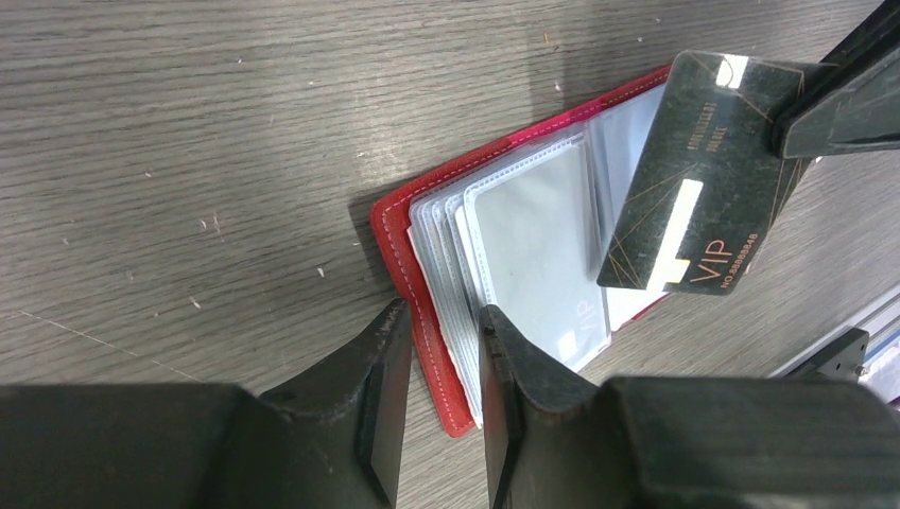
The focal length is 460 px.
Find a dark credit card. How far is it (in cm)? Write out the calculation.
Position in the image: (713, 185)
Endpoints: (678, 290), (760, 59)
Span in the image = √((760 - 678)² + (290 - 59)²) = 245 px
Physical span ≈ 7.9 cm
Depth = focal length × physical span / span in the image = 460 × 7.9 / 245 = 14.8 cm
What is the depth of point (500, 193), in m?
0.140
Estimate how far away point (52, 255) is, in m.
0.105
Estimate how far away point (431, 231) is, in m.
0.136
